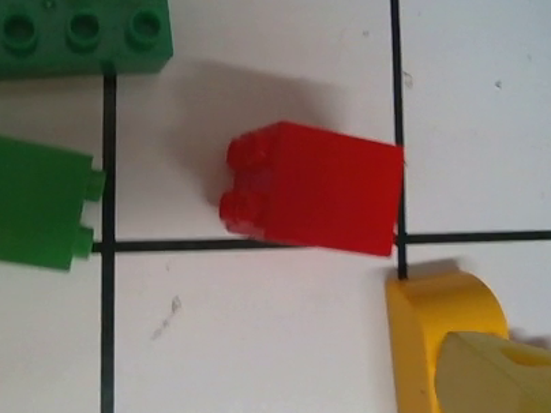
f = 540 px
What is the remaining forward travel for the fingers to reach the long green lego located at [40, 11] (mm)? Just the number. 72
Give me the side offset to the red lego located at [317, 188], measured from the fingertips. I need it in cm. right: 3
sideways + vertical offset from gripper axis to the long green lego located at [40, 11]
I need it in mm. left: 44 and up: 45
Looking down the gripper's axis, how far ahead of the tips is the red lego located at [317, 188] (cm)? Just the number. 6
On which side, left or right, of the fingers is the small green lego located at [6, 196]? left
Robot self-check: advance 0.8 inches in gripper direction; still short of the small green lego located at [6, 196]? yes
